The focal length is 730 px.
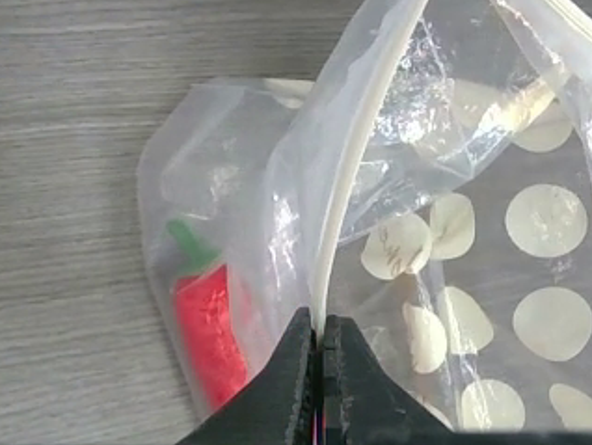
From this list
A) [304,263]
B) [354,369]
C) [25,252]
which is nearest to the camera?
[354,369]

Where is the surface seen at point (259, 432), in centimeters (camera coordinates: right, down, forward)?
(-0.4, 2.5, 8.6)

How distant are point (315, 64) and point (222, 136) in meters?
0.05

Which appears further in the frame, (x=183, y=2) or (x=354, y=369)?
(x=183, y=2)

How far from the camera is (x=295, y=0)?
0.31 m

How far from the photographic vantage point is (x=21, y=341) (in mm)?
275

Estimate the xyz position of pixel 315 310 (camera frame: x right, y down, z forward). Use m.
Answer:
(0.004, 0.016, 0.134)

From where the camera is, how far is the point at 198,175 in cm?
28.9

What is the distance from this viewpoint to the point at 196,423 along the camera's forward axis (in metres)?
0.30

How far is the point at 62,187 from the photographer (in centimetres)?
27.9

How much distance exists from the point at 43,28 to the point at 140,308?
0.11 metres

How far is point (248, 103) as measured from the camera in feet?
0.97

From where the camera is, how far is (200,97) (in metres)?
0.29

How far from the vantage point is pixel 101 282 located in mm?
285

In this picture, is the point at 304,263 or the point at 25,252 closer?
the point at 304,263

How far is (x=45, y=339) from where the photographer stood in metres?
0.28

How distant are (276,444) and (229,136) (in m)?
0.22

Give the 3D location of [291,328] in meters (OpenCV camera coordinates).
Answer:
(-0.001, 0.019, 0.133)

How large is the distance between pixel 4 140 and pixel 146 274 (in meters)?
0.07

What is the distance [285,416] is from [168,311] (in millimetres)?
204

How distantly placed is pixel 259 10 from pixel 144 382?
158 mm

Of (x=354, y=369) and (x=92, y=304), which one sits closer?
(x=354, y=369)

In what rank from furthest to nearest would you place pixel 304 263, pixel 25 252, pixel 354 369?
pixel 25 252
pixel 304 263
pixel 354 369
